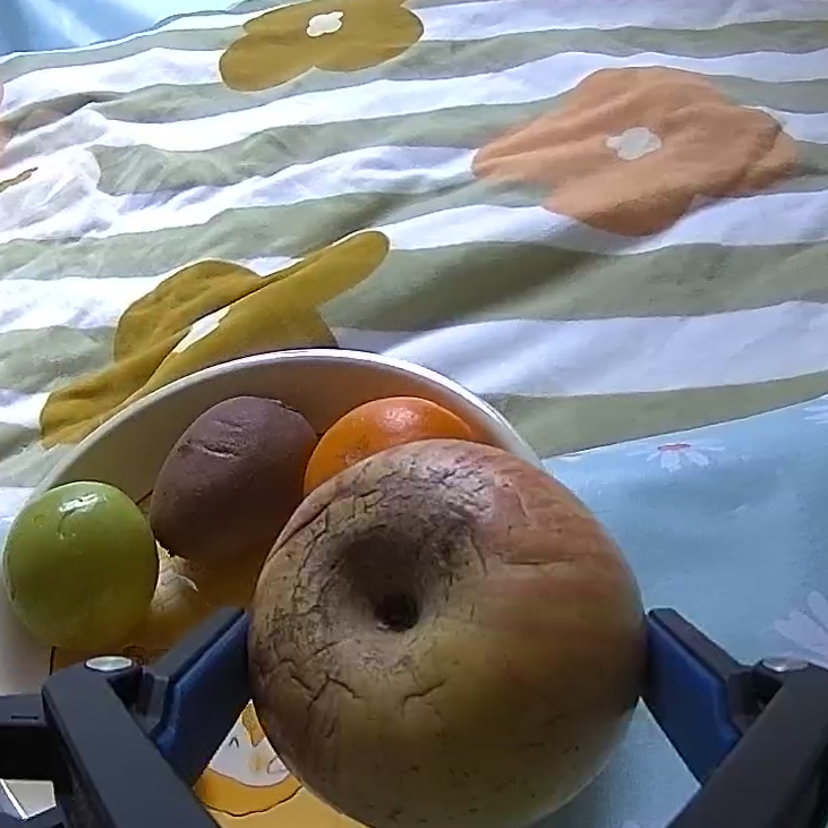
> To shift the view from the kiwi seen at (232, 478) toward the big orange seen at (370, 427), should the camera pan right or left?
right
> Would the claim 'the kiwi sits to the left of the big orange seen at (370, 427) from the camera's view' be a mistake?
no
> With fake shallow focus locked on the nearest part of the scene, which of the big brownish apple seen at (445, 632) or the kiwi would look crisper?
the big brownish apple
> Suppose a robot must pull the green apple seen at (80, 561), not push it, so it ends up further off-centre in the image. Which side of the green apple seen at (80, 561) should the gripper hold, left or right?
left
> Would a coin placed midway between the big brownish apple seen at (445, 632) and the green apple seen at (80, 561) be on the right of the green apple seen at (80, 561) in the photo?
yes
